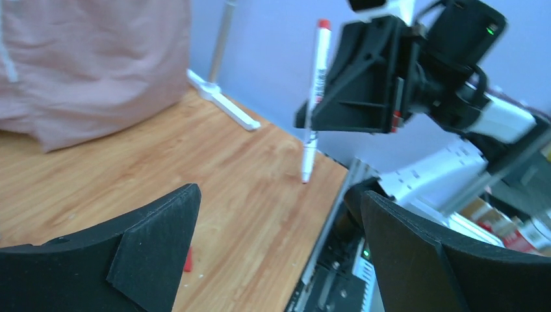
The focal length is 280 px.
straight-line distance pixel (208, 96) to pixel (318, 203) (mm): 422
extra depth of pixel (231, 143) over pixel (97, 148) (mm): 154
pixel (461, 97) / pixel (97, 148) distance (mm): 599
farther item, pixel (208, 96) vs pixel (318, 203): pixel (208, 96)
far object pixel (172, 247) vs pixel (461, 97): pixel (461, 97)
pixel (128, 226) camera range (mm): 87
